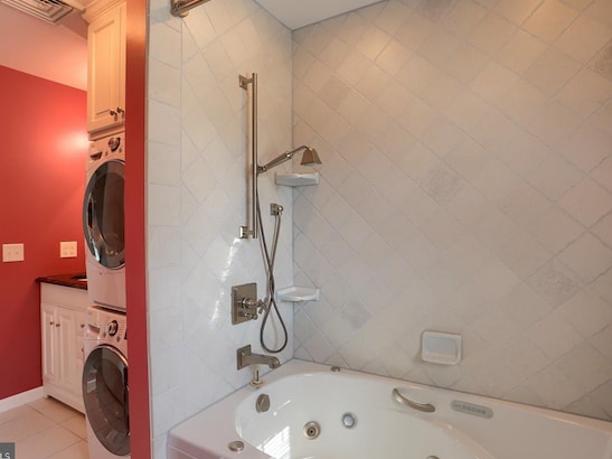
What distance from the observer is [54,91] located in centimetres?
280

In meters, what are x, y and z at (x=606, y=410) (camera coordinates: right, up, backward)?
(1.20, -0.72, -1.44)

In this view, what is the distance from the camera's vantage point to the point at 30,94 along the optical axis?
8.73ft

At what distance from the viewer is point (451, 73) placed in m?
1.69

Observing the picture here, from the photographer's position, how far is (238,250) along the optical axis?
1.72m

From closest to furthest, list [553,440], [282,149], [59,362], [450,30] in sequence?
[553,440], [450,30], [282,149], [59,362]

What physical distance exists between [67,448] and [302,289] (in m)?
1.67

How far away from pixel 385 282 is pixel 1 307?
107 inches

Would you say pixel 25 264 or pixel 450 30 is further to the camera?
pixel 25 264

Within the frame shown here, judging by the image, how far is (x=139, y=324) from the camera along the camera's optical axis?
1.30 meters

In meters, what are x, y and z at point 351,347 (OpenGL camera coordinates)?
(0.25, -0.66, -1.95)

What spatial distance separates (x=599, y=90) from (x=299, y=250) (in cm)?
156

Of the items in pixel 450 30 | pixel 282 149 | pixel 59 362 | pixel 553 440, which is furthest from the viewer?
pixel 59 362

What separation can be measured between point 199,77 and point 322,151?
789mm

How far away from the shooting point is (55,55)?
2.43m

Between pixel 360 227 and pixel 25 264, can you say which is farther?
pixel 25 264

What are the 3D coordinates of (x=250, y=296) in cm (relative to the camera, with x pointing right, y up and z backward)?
(-28, -34, -176)

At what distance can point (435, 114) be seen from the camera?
5.64ft

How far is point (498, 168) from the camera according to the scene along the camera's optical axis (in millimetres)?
1598

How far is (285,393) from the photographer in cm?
178

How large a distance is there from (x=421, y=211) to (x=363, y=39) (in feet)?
3.21

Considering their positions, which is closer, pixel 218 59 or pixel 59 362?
pixel 218 59

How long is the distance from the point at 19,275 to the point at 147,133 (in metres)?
2.17
